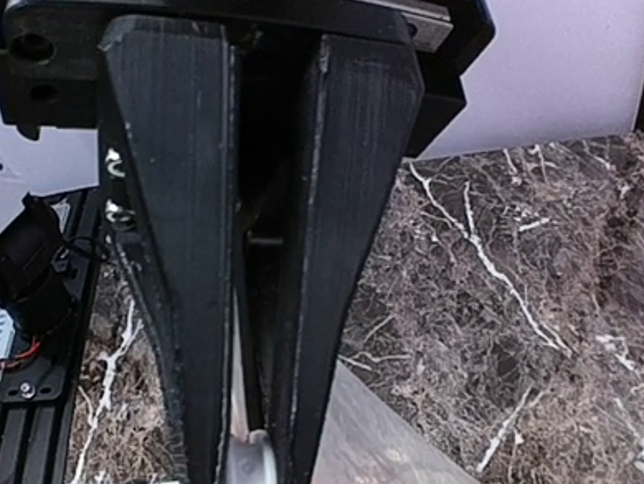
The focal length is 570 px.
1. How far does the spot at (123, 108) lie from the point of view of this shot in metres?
Looks like 0.08 meters.
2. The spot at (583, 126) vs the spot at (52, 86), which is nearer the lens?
The spot at (52, 86) is nearer the lens.
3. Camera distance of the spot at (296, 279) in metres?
0.09 meters.
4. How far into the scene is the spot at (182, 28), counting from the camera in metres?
Looks like 0.08 meters.
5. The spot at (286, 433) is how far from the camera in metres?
The spot at (286, 433) sits about 0.09 meters away.
